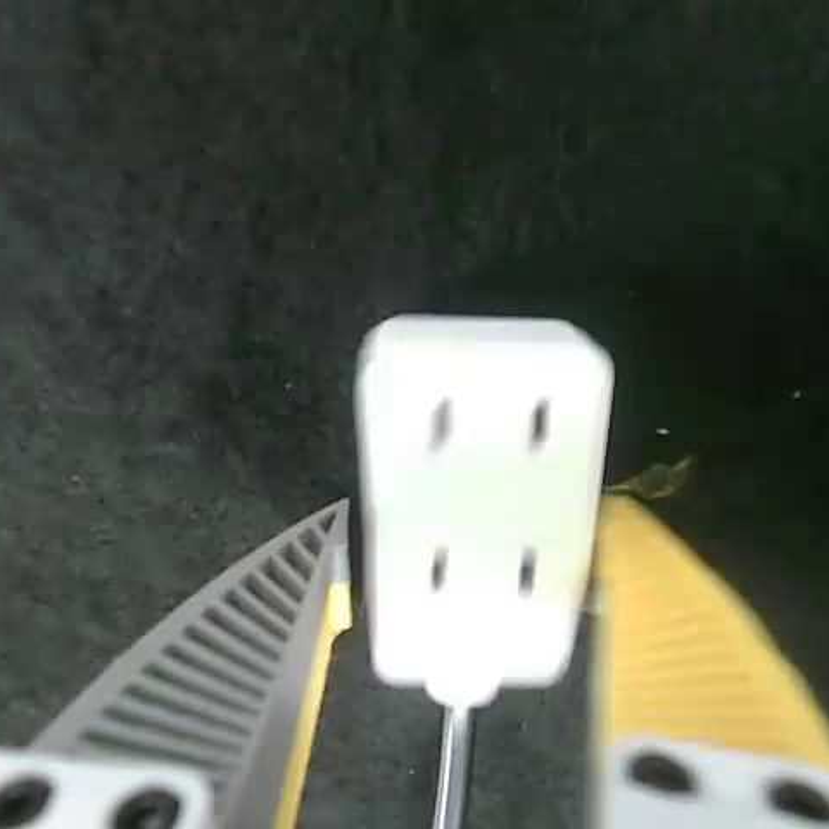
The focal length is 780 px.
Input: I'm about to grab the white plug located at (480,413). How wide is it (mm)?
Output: 31 mm
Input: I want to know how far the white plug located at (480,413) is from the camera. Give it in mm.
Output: 99 mm
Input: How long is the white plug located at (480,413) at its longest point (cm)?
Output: 5.6 cm
